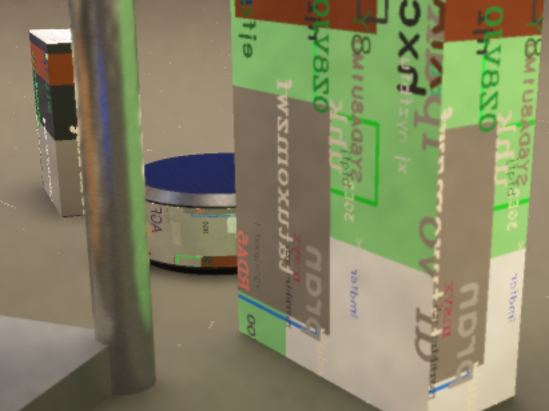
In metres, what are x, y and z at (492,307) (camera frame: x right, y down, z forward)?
(0.062, 0.029, 0.256)

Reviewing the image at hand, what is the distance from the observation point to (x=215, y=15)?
1.780m

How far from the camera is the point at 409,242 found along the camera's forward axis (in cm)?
24.4

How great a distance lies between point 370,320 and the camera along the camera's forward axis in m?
0.263

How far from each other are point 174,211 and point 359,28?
0.152m

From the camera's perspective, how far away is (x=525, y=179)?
0.829 ft

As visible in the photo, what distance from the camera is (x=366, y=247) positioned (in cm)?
25.9

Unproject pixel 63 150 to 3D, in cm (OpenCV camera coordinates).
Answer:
(-10.3, -2.7, 45.8)

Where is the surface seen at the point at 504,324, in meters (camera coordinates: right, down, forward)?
(0.067, 0.035, 0.262)

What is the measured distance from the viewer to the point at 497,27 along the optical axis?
0.761ft

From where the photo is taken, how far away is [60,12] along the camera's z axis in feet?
5.937

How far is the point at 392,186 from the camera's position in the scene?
246 mm

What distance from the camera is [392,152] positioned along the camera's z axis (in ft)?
0.799
